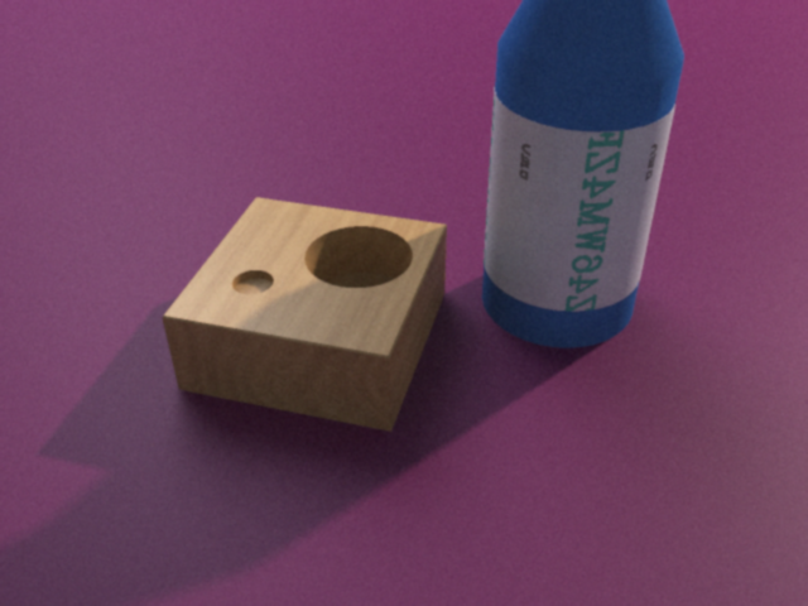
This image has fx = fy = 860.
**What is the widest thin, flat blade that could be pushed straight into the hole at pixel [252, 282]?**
12 mm

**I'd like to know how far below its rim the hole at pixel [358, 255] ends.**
19 mm

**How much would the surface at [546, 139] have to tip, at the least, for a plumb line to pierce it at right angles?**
90°

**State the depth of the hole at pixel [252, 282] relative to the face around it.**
3 mm

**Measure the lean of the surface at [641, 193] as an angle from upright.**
0°

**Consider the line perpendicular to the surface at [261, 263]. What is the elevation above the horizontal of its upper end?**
89°

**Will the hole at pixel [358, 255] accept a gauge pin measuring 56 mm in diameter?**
No

